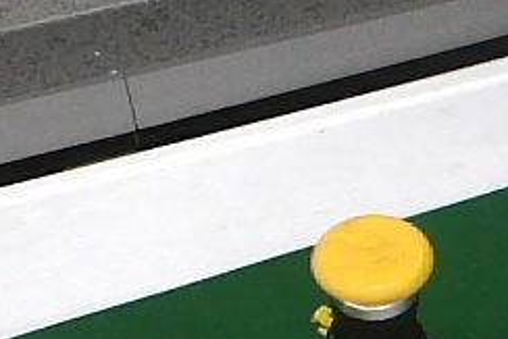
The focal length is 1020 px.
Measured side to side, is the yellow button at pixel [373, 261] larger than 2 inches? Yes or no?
no
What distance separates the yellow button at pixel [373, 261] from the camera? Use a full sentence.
From the viewpoint of this photo, the yellow button at pixel [373, 261] is 12 inches away.
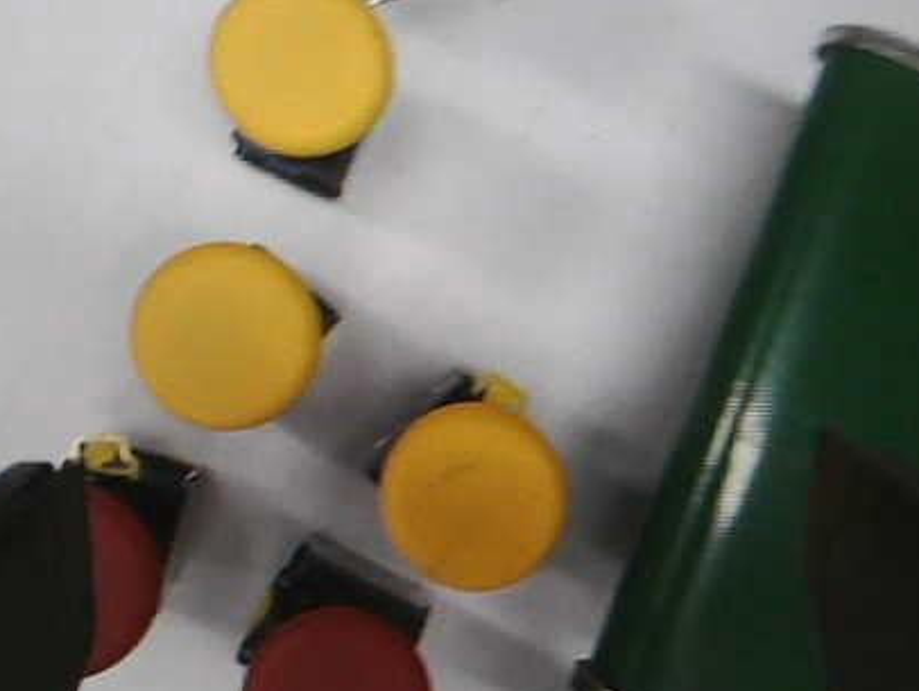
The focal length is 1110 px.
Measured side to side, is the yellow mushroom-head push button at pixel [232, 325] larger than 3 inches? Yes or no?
no
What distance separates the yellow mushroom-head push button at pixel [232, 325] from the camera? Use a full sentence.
From the viewpoint of this photo, the yellow mushroom-head push button at pixel [232, 325] is 9 inches away.
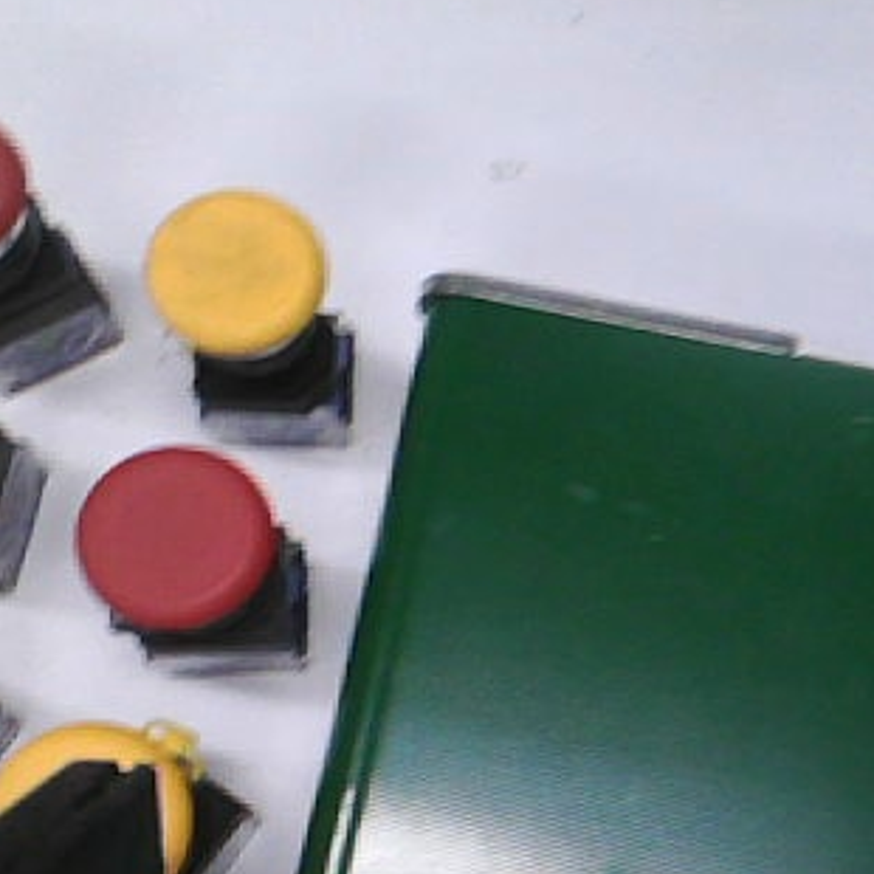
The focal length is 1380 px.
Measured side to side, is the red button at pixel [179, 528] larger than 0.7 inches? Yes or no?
yes
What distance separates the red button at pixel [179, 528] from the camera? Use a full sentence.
From the viewpoint of this photo, the red button at pixel [179, 528] is 11 inches away.
